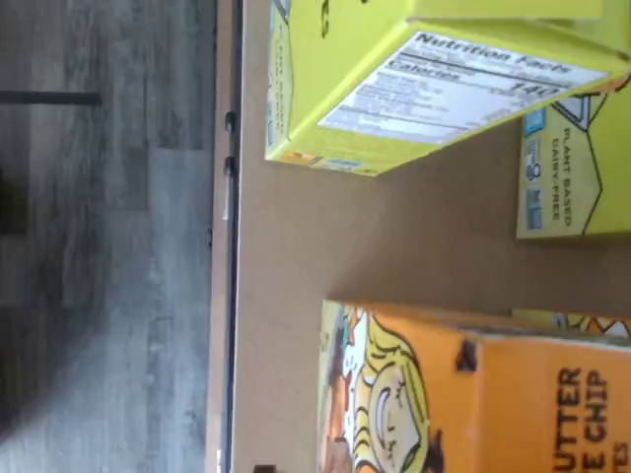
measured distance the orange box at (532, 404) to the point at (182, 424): 0.90 meters
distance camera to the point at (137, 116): 0.94 meters
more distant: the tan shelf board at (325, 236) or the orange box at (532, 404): the tan shelf board
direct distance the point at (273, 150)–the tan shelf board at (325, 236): 0.04 meters
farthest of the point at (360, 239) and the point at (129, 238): the point at (129, 238)
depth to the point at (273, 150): 0.23 meters
